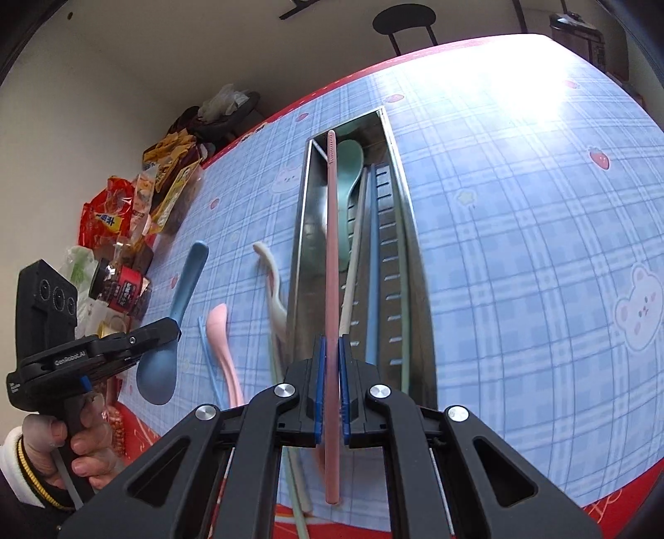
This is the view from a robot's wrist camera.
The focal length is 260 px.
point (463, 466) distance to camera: 45 mm.
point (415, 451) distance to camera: 53 mm.
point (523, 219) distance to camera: 147 mm.
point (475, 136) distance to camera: 195 mm.
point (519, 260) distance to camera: 141 mm.
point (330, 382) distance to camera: 110 mm.
